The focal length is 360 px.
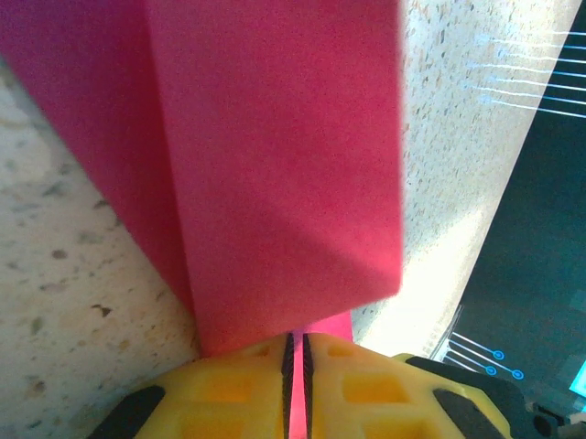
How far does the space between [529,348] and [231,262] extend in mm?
724

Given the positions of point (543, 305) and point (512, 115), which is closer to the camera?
point (512, 115)

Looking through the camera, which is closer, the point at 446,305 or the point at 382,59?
the point at 382,59

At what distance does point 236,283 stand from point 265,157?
0.025m

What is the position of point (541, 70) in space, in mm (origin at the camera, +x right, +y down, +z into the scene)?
(268, -160, 380)

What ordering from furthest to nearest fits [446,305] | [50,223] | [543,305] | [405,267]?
[543,305]
[446,305]
[405,267]
[50,223]

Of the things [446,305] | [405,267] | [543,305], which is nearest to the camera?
[405,267]

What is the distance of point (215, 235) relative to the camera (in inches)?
2.44

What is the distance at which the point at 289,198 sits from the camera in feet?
0.230

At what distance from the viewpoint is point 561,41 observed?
0.440m

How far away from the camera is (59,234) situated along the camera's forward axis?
4.4 centimetres

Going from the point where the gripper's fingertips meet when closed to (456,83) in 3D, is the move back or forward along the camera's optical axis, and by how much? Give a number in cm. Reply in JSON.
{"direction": "forward", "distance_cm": 5.9}

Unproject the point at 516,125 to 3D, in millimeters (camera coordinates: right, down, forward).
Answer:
(237, -99, 374)

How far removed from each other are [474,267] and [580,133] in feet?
0.863

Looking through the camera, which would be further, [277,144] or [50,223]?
[277,144]

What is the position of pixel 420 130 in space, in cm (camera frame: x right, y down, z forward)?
(4.9, -3.4, 13.7)

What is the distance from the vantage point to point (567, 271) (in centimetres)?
56.6

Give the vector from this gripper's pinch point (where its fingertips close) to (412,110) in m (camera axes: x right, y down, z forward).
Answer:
(0.040, -0.072, 0.030)

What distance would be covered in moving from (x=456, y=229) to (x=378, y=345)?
0.443ft

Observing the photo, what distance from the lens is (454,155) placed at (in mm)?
196

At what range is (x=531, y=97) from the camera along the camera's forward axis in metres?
0.396

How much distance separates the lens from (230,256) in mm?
66

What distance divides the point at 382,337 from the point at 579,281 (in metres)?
0.531

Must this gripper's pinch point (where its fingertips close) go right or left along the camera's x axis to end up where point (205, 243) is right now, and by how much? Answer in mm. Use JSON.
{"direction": "left", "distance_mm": 16}

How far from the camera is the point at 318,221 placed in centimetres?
7.7

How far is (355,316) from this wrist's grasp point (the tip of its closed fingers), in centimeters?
6.8

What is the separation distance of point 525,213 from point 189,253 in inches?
26.04
